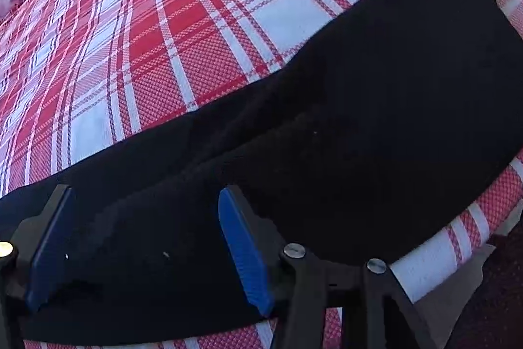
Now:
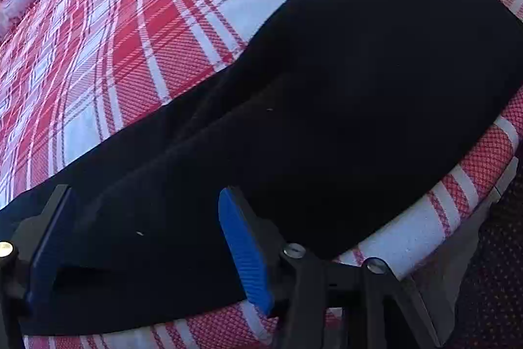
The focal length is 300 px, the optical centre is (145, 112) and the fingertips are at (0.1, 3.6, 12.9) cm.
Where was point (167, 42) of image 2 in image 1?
[193, 43]
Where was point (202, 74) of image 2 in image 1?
[233, 83]
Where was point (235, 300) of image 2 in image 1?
[250, 322]
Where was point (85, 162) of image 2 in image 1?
[94, 163]
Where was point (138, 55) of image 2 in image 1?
[159, 53]
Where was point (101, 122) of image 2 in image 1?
[115, 120]
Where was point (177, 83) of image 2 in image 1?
[205, 88]
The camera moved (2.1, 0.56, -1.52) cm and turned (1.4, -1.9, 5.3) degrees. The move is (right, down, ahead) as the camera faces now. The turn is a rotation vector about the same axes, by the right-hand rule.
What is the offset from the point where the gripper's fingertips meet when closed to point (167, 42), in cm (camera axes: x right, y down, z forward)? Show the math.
Same point in image 1: (193, 43)
Lens distortion: small
Corrected for the turn = (193, 43) rotated by (-1.4, 1.9, -5.3) degrees = (197, 46)
Disparity in x = 197 − 167 = 30 px
Pixels from centre = 197 − 145 = 52 px
Depth = (focal length × move right − pixels from centre × move ahead) ÷ disparity = (300 × 2.1 − 52 × (-1.52)) ÷ 30 = (630 − (-79.04)) ÷ 30 = 709.04 ÷ 30 = 23.6 cm
Right of the camera = (x − centre x) × depth ÷ focal length = (167 − 145) × 23.6 ÷ 300 = 1.7 cm
Down from the camera = (y − centre y) × depth ÷ focal length = (42 − 112) × 23.6 ÷ 300 = -5.5 cm
Offset = (right, down, depth) − fingertips = (1.7, -5.5, 23.6) − (0.1, 3.6, 12.9) = (1.6, -9.1, 10.7) cm
Is that point where the fingertips would close? no
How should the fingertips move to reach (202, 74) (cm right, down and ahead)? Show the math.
Same point in image 1: (233, 83)
Lens distortion: small
Corrected for the turn = (233, 83) rotated by (-1.4, 1.9, -5.3) degrees = (241, 82)
Disparity in x = 241 − 202 = 39 px
Pixels from centre = 241 − 145 = 96 px
Depth = (focal length × move right − pixels from centre × move ahead) ÷ disparity = (300 × 2.1 − 96 × (-1.52)) ÷ 39 = (630 − (-145.92)) ÷ 39 = 775.92 ÷ 39 = 19.9 cm
Right of the camera = (x − centre x) × depth ÷ focal length = (202 − 145) × 19.9 ÷ 300 = 3.8 cm
Down from the camera = (y − centre y) × depth ÷ focal length = (74 − 112) × 19.9 ÷ 300 = -2.5 cm
Offset = (right, down, depth) − fingertips = (3.8, -2.5, 19.9) − (0.1, 3.6, 12.9) = (3.7, -6.1, 7.0) cm
Is that point where the fingertips would close? no
